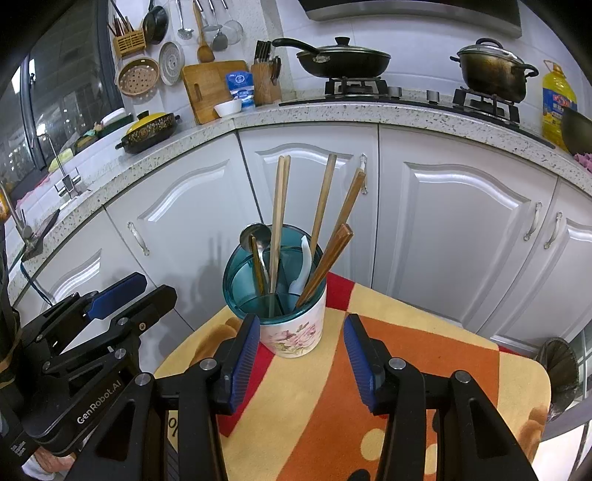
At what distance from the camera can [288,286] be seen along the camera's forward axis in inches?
11.60

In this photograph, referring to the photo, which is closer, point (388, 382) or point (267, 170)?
point (388, 382)

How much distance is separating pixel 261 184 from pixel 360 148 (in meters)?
0.385

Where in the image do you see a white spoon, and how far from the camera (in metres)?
(307, 263), 0.247 metres

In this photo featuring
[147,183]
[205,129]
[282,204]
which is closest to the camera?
[282,204]

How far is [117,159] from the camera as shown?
0.696 meters

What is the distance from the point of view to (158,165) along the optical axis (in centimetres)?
44.7

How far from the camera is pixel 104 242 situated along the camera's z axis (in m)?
0.402

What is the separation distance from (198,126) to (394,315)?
88.4 cm

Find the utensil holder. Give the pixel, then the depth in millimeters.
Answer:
[292,333], 237 millimeters

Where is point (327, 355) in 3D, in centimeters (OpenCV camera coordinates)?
(4.0, 12.8, 29.6)

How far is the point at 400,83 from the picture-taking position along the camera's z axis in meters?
0.665

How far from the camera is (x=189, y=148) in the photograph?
0.501 meters

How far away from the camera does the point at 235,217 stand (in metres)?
0.766

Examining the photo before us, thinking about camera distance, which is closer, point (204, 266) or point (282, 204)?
point (282, 204)

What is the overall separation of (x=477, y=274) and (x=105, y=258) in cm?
97.5

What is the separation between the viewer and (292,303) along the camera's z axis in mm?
263

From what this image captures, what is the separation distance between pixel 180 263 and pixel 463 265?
2.667 feet

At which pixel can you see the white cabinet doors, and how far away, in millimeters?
(455, 236), 472 millimeters

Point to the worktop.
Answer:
(425,370)

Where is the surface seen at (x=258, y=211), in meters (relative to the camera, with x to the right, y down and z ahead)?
(-0.154, -0.196, 0.850)

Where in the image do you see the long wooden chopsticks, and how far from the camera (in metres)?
[279,222], 0.274 metres

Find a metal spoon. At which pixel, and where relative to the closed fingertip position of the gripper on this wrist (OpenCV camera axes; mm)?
[259, 235], offset (-49, -70, 146)
